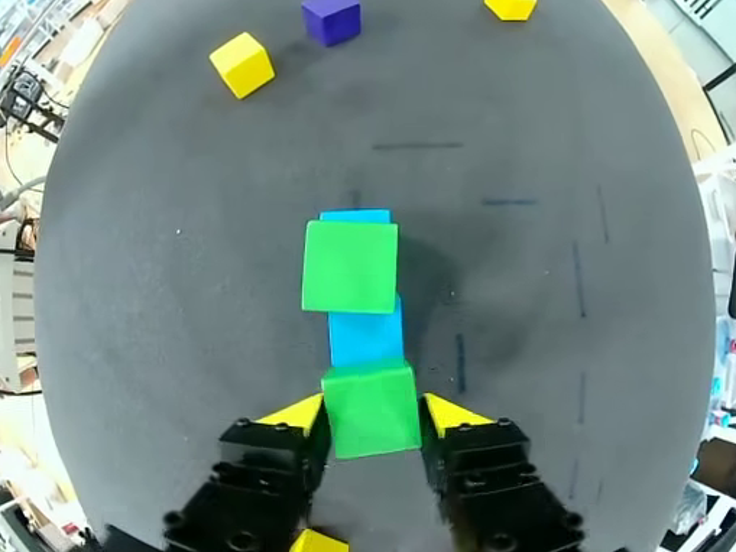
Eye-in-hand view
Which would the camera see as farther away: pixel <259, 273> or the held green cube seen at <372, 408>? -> Out of pixel <259, 273> and the held green cube seen at <372, 408>, the one further from the camera is pixel <259, 273>.
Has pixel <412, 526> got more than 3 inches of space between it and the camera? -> Yes
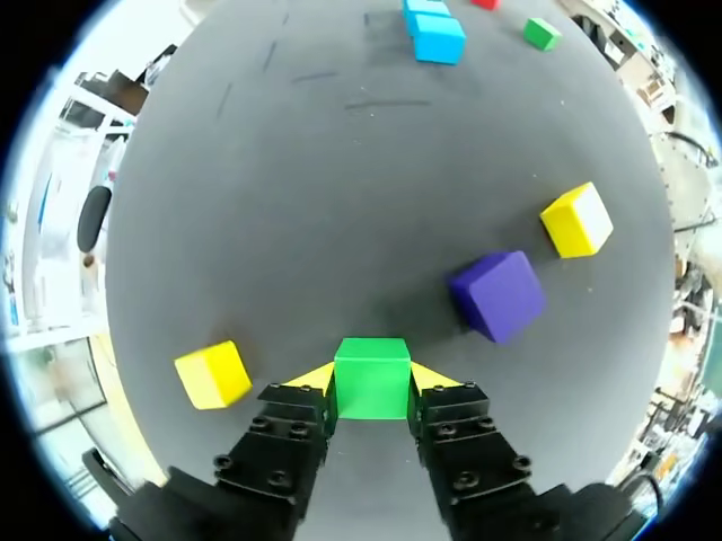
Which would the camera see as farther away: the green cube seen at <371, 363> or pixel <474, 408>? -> Out of the green cube seen at <371, 363> and pixel <474, 408>, the one further from the camera is the green cube seen at <371, 363>.
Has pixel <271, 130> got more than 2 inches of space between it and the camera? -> Yes
